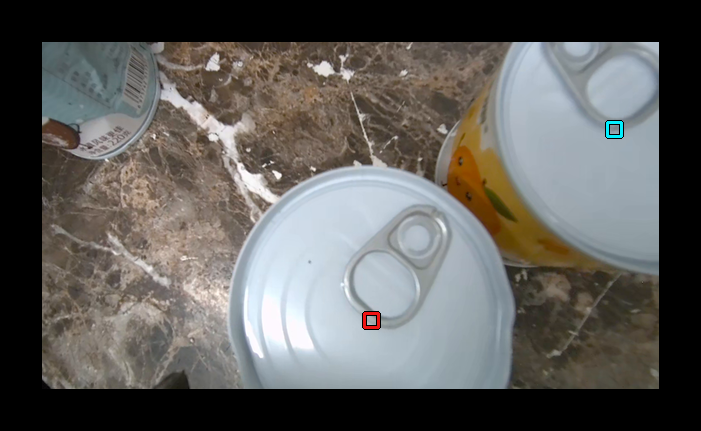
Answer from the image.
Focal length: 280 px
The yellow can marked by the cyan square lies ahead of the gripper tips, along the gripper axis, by 11 mm.
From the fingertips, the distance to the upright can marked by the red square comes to 35 mm.
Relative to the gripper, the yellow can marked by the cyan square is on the right.
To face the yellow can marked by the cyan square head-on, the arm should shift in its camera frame up.
